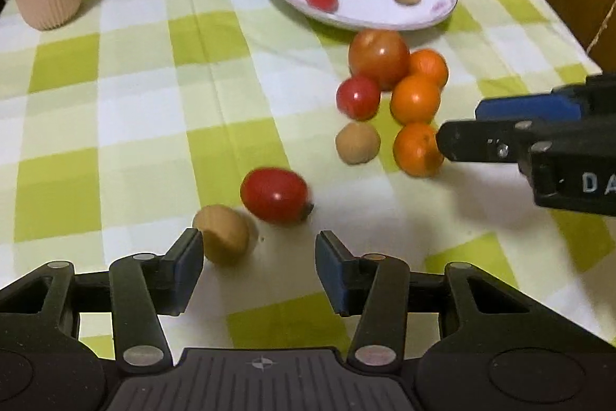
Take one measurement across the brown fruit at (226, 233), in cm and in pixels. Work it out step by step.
True size ≈ 3.1 cm
Edge pixels: (215, 205), (238, 263)
Size in pixels = √((238 - 215)² + (263 - 205)²) = 62 px
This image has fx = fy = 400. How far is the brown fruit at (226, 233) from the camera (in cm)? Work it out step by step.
Depth = focal length · true size / size in pixels = 400 · 3.1 / 62 = 20.0 cm
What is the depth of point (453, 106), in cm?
26.9
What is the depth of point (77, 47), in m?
0.279
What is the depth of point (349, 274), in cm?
10.5
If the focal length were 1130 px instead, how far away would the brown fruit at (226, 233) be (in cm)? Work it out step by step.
Depth = focal length · true size / size in pixels = 1130 · 3.1 / 62 = 56.5 cm
